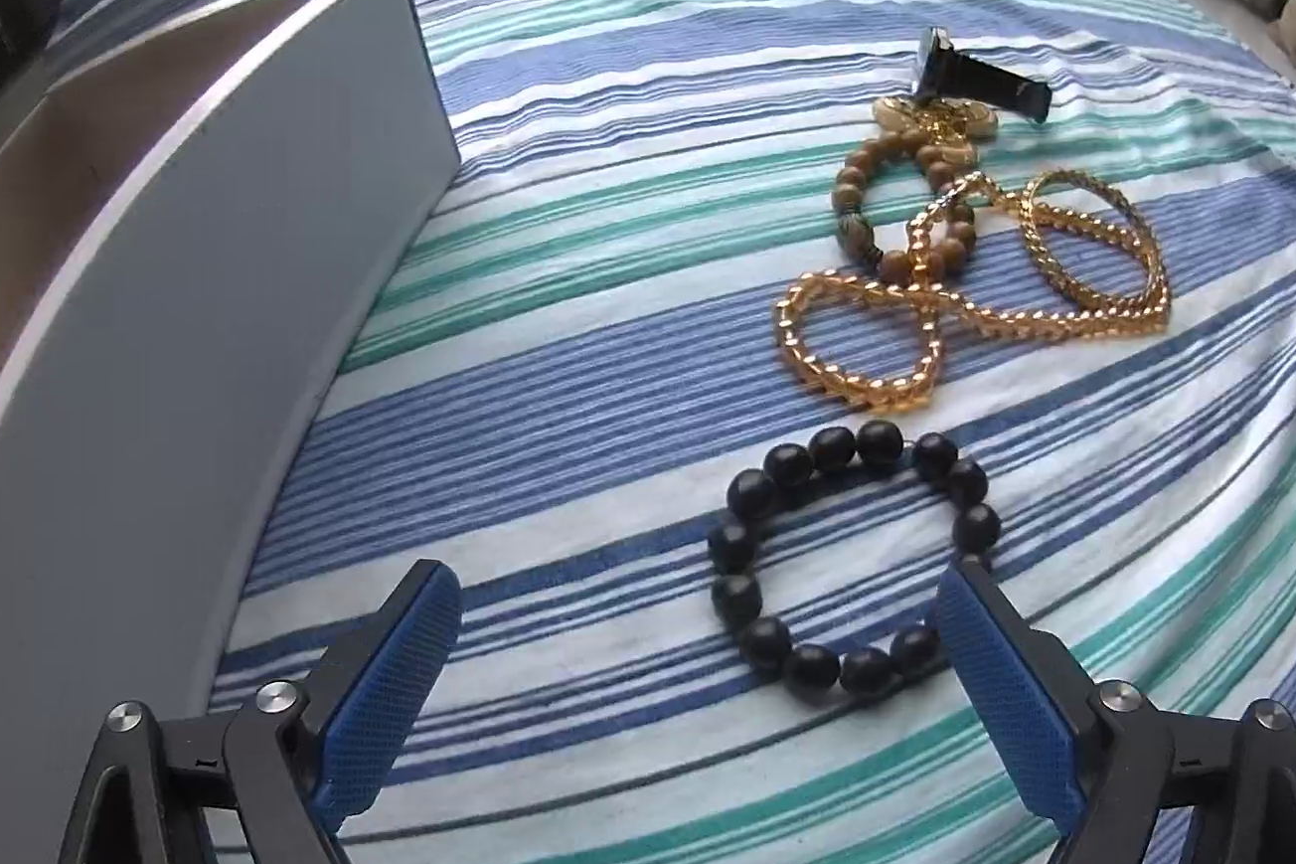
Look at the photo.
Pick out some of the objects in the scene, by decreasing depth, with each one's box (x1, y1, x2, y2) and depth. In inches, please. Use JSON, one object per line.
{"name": "black wristwatch", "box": [912, 26, 1052, 123], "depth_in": 8.9}
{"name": "brown bead bracelet", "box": [831, 130, 978, 284], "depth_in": 8.5}
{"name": "black bead bracelet", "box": [707, 420, 1000, 702], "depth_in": 6.1}

